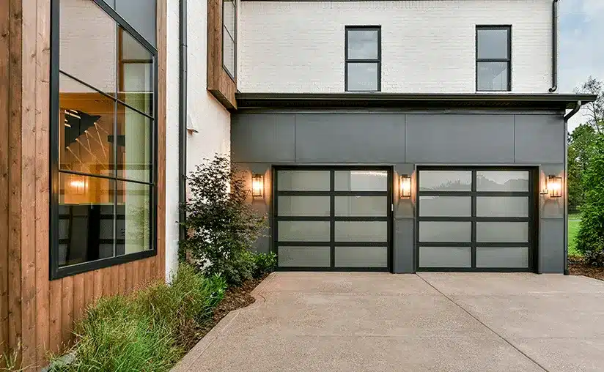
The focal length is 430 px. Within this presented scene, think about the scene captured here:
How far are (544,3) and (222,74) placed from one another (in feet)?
23.9

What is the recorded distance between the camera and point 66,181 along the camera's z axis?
153 inches

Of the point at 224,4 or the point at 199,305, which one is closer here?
the point at 199,305

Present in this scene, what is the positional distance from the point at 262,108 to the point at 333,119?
1.57 metres

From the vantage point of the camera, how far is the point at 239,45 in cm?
977

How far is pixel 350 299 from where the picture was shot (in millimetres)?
6742

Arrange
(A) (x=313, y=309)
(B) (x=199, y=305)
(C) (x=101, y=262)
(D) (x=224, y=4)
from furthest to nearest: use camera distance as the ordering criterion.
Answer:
(D) (x=224, y=4)
(A) (x=313, y=309)
(B) (x=199, y=305)
(C) (x=101, y=262)

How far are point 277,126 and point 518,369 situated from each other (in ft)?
22.3

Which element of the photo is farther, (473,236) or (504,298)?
(473,236)

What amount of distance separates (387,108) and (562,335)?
572cm

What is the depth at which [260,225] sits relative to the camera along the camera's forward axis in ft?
23.4

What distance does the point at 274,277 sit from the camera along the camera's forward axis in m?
8.64

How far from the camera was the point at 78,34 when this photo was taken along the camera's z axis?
411cm

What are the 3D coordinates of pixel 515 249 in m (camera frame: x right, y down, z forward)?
(4.64, 1.38, 9.42)

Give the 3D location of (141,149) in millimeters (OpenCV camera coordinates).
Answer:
(-1986, -459, 5375)

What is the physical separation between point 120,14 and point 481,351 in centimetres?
519

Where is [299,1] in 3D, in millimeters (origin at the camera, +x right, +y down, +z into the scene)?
(-58, -4190, 9812)

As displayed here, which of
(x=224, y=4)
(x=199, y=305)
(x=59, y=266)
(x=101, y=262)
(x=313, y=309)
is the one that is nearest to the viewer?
(x=59, y=266)

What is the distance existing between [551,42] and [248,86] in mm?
6809

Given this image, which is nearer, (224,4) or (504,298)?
(504,298)

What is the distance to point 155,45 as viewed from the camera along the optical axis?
5.59m

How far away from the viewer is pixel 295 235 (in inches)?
373

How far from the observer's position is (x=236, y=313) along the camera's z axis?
18.7 ft
